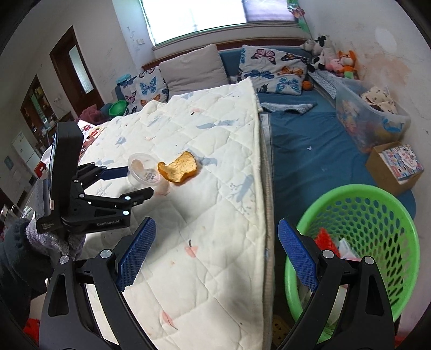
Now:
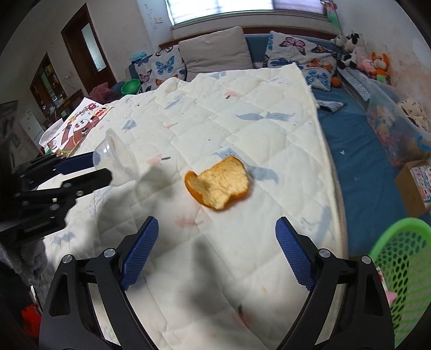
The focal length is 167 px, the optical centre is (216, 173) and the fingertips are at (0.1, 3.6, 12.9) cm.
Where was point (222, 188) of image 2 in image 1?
[181, 172]
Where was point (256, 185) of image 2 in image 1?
[203, 168]
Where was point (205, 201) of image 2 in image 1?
[169, 177]
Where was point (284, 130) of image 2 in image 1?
[228, 132]
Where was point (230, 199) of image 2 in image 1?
[185, 176]
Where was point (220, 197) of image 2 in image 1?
[179, 175]
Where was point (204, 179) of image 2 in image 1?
[171, 167]
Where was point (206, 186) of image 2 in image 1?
[171, 171]
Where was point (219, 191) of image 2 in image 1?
[179, 173]
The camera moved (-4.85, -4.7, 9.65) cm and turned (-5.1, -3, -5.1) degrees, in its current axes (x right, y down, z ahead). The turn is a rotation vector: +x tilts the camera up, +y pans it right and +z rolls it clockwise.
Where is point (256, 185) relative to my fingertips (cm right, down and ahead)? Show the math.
In image 1: (203, 168)
Lens distortion: small
With the camera's turn undone = (203, 168) rotated by (5.1, 3, 5.1) degrees = (213, 152)
Disparity in x = 213 - 256 = -43 px
Pixels from centre = 213 - 216 = -3 px
Depth = (focal length × move right - pixels from centre × move ahead) / disparity = (167 × (-4.85) - (-3) × 9.65) / (-43) = (-809.95 - (-28.95)) / (-43) = -781 / (-43) = 18.2 cm
Right of the camera = (x - centre x) × depth / focal length = (256 - 216) × 18.2 / 167 = 4.4 cm
Down from the camera = (y - centre y) × depth / focal length = (185 - 173) × 18.2 / 167 = 1.3 cm
Offset = (right, down, depth) - fingertips = (4.4, 1.3, 18.2) - (0.1, 3.6, 12.9) = (4.3, -2.3, 5.3) cm
Between the fingers? no
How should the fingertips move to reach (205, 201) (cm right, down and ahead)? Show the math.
In image 1: (169, 177)
Lens distortion: small
With the camera's turn undone = (169, 177) rotated by (5.1, 3, 5.1) degrees = (179, 158)
Disparity in y = 158 - 201 = -43 px
Pixels from centre = 158 - 173 = -15 px
Depth = (focal length × move down - pixels from centre × move ahead) / disparity = (167 × (-4.7) - (-15) × 9.65) / (-43) = (-784.9 - (-144.75)) / (-43) = -640.15 / (-43) = 14.9 cm
Right of the camera = (x - centre x) × depth / focal length = (205 - 216) × 14.9 / 167 = -1.0 cm
Down from the camera = (y - centre y) × depth / focal length = (201 - 173) × 14.9 / 167 = 2.5 cm
Offset = (right, down, depth) - fingertips = (-1.0, 2.5, 14.9) - (0.1, 3.6, 12.9) = (-1.1, -1.1, 2.0) cm
Between the fingers? no
